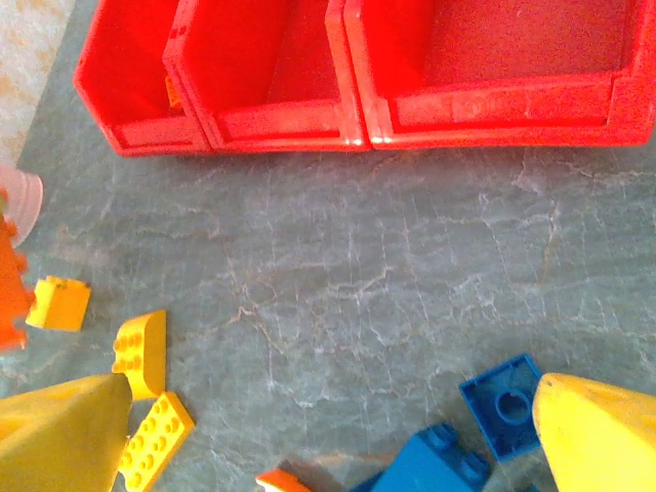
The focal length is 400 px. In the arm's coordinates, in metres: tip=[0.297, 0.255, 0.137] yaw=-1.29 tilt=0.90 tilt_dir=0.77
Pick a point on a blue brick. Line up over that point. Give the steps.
Blue brick: at (499, 395)
Going straight down, the gripper lands at: (462, 381)
Gap right in the picture ≈ 0.020 m
Gap up in the picture ≈ -0.005 m
Picture right, in the arm's axes = (cos(yaw), sin(yaw)) = (cos(-1.29), sin(-1.29)) = (0.277, -0.961)
Picture up, in the arm's axes = (-sin(yaw), cos(yaw)) = (0.961, 0.277)
Move = gap right · picture right + gap up · picture up = 0.020 · (0.277, -0.961) + (-0.005) · (0.961, 0.277) = (0.001, -0.021) m
Goal = tip + move = (0.297, 0.255) + (0.001, -0.021) = (0.298, 0.234) m
Distance to move = √(0.001² + (-0.021)²) = 0.021 m
Lined up already (within 0.02 m)? 0.021 ≥ 0.02, so no
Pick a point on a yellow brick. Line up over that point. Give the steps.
Yellow brick: at (139, 345)
Going straight down, the gripper lands at: (462, 381)
Gap right in the picture ≈ -0.217 m
Gap up in the picture ≈ 0.023 m
Picture right, in the arm's axes = (cos(yaw), sin(yaw)) = (cos(-1.29), sin(-1.29)) = (0.277, -0.961)
Picture up, in the arm's axes = (-sin(yaw), cos(yaw)) = (0.961, 0.277)
Move = gap right · picture right + gap up · picture up = -0.217 · (0.277, -0.961) + 0.023 · (0.961, 0.277) = (-0.038, 0.215) m
Goal = tip + move = (0.297, 0.255) + (-0.038, 0.215) = (0.259, 0.470) m
Distance to move = √((-0.038)² + 0.215²) = 0.218 m
Lined up already (within 0.02 m)? 0.218 ≥ 0.02, so no
